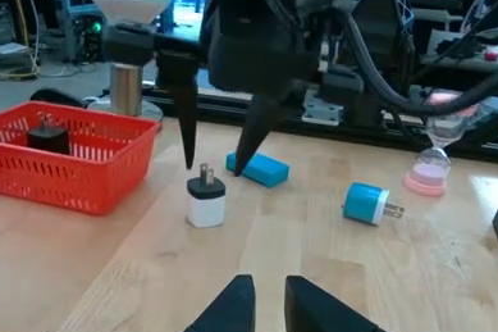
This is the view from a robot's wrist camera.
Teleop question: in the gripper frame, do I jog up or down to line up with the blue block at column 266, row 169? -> down
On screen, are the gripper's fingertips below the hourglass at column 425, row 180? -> yes
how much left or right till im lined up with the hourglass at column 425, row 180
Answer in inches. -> right 7.7 inches
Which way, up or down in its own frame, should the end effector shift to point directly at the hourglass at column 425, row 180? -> down
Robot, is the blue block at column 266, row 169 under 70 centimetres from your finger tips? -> yes
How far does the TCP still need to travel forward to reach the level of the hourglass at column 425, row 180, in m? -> 0.328 metres
